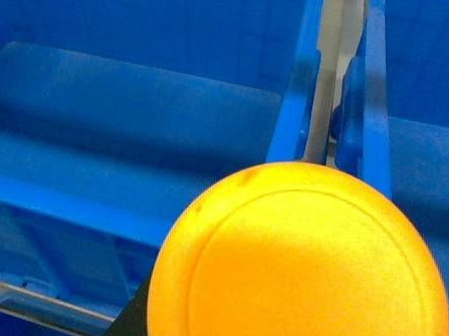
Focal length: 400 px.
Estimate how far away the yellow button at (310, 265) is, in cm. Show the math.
Physical size ≈ 5.0 cm
Edges: (154, 265), (436, 265)
Size in the image = 436 − 154 = 282 px
Depth = focal length × physical size ÷ size in the image = 400 × 5.0 ÷ 282 = 7.1 cm
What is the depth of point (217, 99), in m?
0.492
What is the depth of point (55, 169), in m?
0.423
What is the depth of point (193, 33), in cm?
47.1
